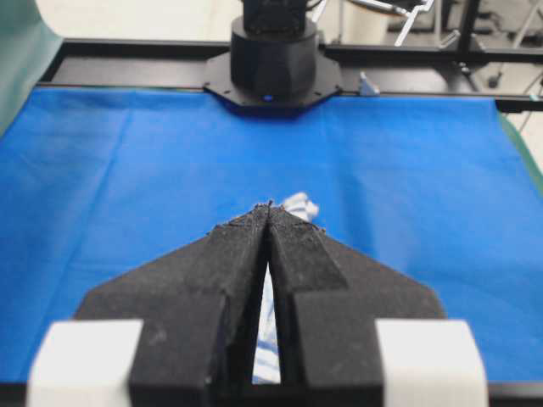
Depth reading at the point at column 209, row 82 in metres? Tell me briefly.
Roughly 0.784 m from the viewpoint.
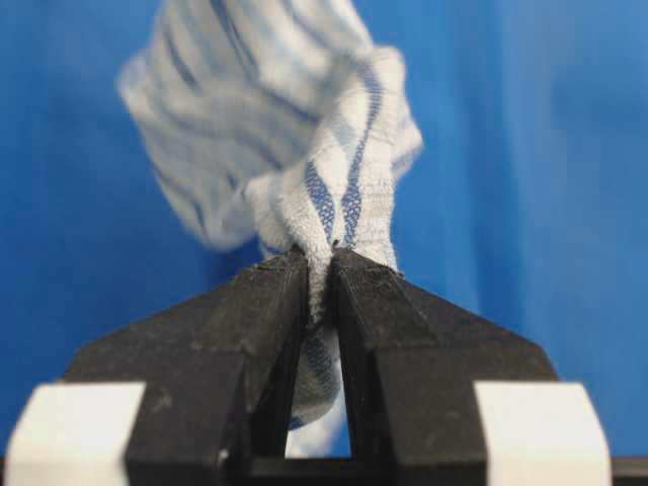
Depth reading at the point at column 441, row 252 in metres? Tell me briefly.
Roughly 0.365 m from the viewpoint.
